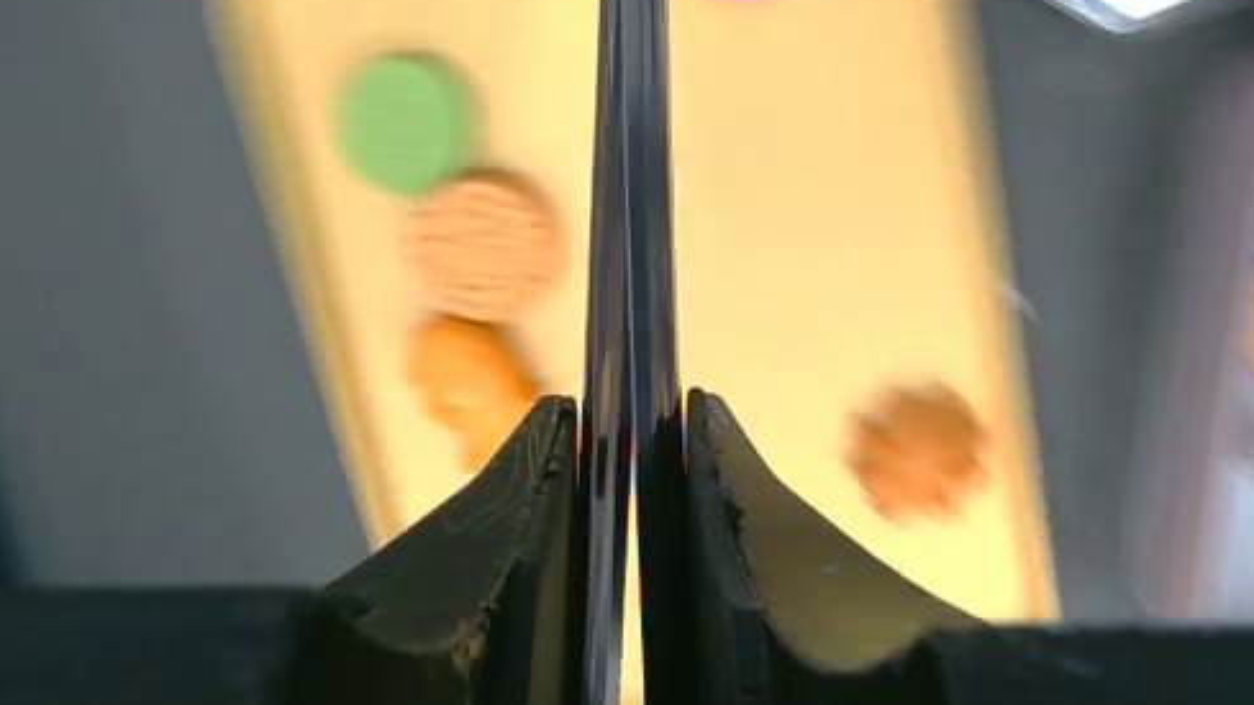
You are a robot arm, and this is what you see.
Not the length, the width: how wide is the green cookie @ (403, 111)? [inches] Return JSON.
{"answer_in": 1.8}
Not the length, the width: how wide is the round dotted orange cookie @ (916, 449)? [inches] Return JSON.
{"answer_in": 1.6}
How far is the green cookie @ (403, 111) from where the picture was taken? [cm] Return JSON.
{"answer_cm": 32.1}
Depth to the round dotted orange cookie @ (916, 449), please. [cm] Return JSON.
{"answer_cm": 31.5}
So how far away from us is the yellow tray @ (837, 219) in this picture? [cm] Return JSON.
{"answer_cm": 31.3}
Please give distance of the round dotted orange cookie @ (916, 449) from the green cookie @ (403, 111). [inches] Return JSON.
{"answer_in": 7.7}
